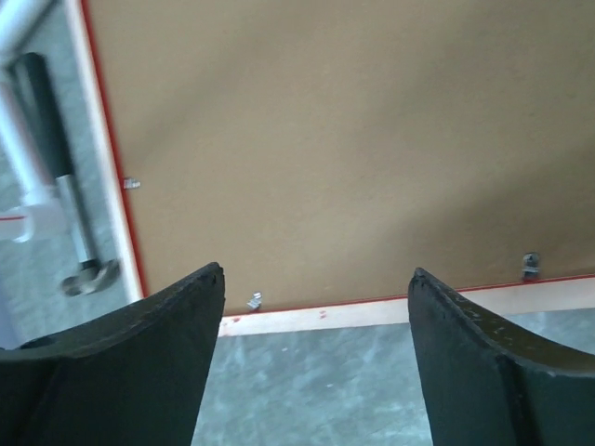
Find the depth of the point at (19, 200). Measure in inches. 18.7 in
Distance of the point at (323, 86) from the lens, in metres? 0.276 m
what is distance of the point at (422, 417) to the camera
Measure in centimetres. 26.6 cm
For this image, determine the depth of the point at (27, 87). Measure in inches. 16.9 in
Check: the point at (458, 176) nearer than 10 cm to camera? No
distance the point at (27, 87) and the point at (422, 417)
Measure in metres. 0.478 m
